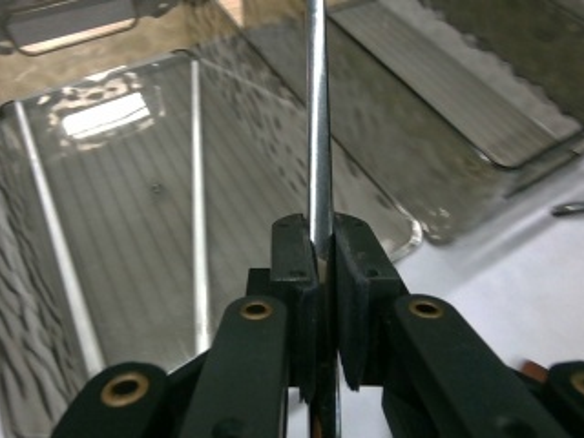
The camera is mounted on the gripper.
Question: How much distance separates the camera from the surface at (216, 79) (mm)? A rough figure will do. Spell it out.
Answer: Two hundred ninety-six millimetres.

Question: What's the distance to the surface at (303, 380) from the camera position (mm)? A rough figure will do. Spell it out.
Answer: Seventy-eight millimetres.

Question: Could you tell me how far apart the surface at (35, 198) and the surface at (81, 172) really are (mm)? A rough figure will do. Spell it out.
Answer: Thirty-one millimetres.

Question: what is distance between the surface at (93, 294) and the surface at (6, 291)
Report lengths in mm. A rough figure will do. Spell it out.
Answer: Sixty millimetres.

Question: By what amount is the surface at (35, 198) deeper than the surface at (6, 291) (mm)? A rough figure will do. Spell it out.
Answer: Eighty-nine millimetres.

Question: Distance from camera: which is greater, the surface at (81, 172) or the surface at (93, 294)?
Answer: The surface at (81, 172).

